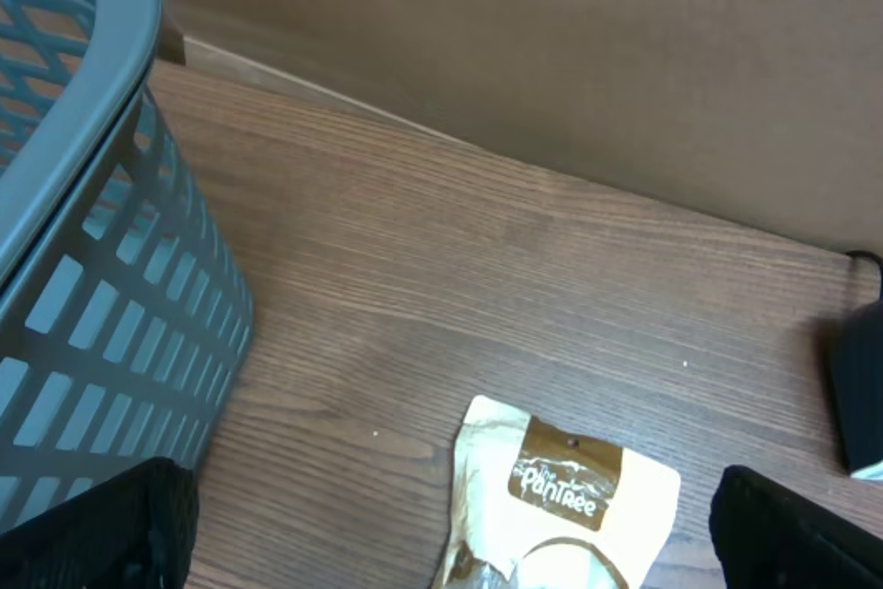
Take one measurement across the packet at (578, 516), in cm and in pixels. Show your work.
True size ≈ 14.8 cm
Opposite edges: (453, 496), (669, 532)
Size in pixels = √((669 - 453)² + (532 - 496)²) = 219 px
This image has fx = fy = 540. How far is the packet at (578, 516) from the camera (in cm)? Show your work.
Depth = focal length · true size / size in pixels = 540 · 14.8 / 219 = 36.5 cm
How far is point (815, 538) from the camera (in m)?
0.070
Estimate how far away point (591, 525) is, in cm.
35.4
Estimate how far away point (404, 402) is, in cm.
40.1
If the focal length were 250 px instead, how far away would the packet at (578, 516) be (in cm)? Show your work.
Depth = focal length · true size / size in pixels = 250 · 14.8 / 219 = 16.9 cm
